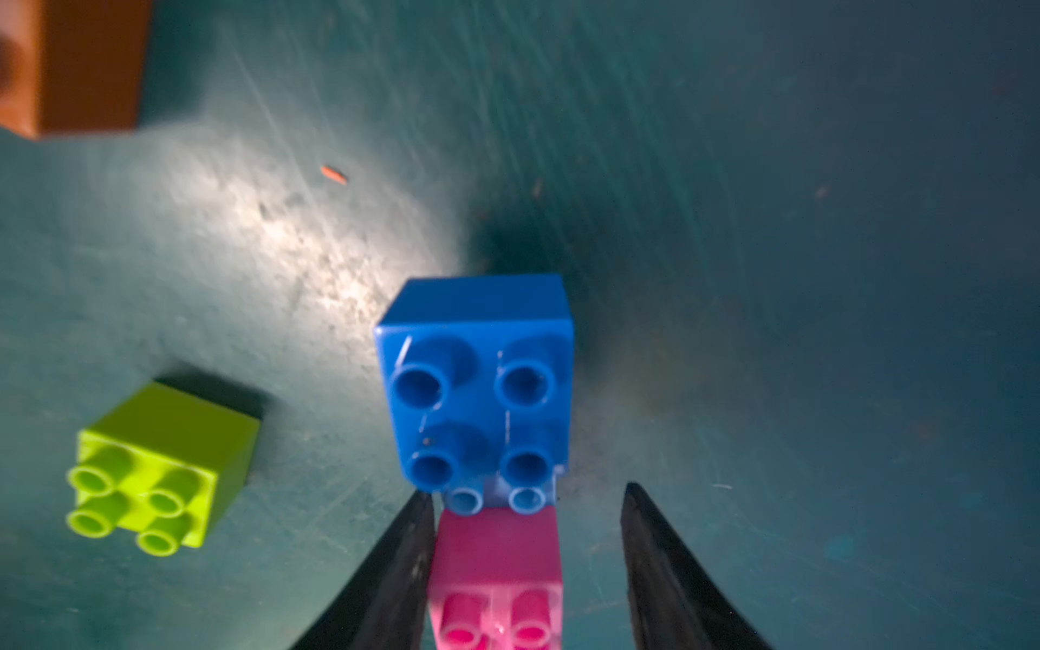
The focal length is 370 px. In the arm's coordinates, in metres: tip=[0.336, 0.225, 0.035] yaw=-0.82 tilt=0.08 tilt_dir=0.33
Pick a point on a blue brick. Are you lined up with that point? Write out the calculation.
Blue brick: pixel (474, 339)
Going straight down, the gripper lands at: (536, 527)
Offset right in the image: about -0.013 m
Offset up in the image: about 0.055 m
Image right, in the arm's axes = (cos(yaw), sin(yaw)) = (cos(-0.82), sin(-0.82)) = (0.682, -0.731)
Image up, in the arm's axes = (-sin(yaw), cos(yaw)) = (0.731, 0.682)
Move = offset right * image right + offset up * image up = -0.013 * (0.682, -0.731) + 0.055 * (0.731, 0.682) = (0.031, 0.047) m
New position = tip + move = (0.336, 0.225) + (0.031, 0.047) = (0.367, 0.272) m
Distance to move = sqrt(0.031^2 + 0.047^2) = 0.056 m
Lined up (within 0.02 m)? 0.056 >= 0.02, so no
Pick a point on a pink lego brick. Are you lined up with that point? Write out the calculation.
Pink lego brick: pixel (496, 572)
Going straight down, the gripper lands at: (536, 527)
Offset right in the image: about -0.010 m
Offset up in the image: about 0.004 m
Image right, in the arm's axes = (cos(yaw), sin(yaw)) = (cos(-0.82), sin(-0.82)) = (0.682, -0.731)
Image up, in the arm's axes = (-sin(yaw), cos(yaw)) = (0.731, 0.682)
Move = offset right * image right + offset up * image up = -0.010 * (0.682, -0.731) + 0.004 * (0.731, 0.682) = (-0.004, 0.010) m
New position = tip + move = (0.336, 0.225) + (-0.004, 0.010) = (0.332, 0.235) m
Distance to move = sqrt((-0.004)^2 + 0.010^2) = 0.011 m
Lined up (within 0.02 m)? 0.011 < 0.02, so yes
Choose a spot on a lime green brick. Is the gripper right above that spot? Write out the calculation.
Lime green brick: pixel (157, 479)
Going straight down, the gripper lands at: (536, 527)
Offset right in the image: about -0.100 m
Offset up in the image: about 0.009 m
Image right, in the arm's axes = (cos(yaw), sin(yaw)) = (cos(-0.82), sin(-0.82)) = (0.682, -0.731)
Image up, in the arm's axes = (-sin(yaw), cos(yaw)) = (0.731, 0.682)
Move = offset right * image right + offset up * image up = -0.100 * (0.682, -0.731) + 0.009 * (0.731, 0.682) = (-0.062, 0.079) m
New position = tip + move = (0.336, 0.225) + (-0.062, 0.079) = (0.274, 0.304) m
Distance to move = sqrt((-0.062)^2 + 0.079^2) = 0.100 m
Lined up (within 0.02 m)? 0.100 >= 0.02, so no
